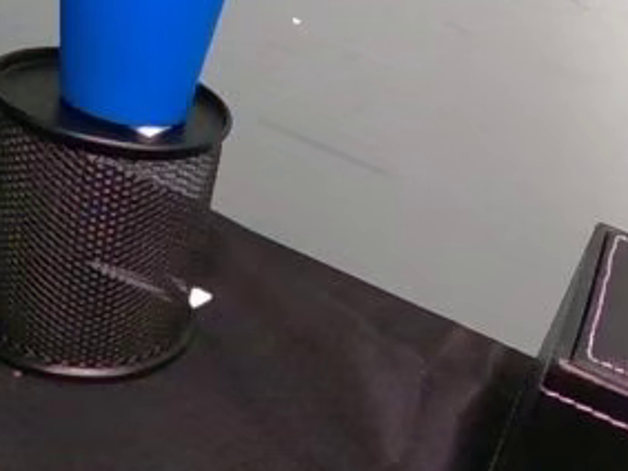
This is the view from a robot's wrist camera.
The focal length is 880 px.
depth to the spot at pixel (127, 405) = 324 mm.
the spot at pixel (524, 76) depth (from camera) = 645 mm.
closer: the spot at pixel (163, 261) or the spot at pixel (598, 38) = The spot at pixel (163, 261).
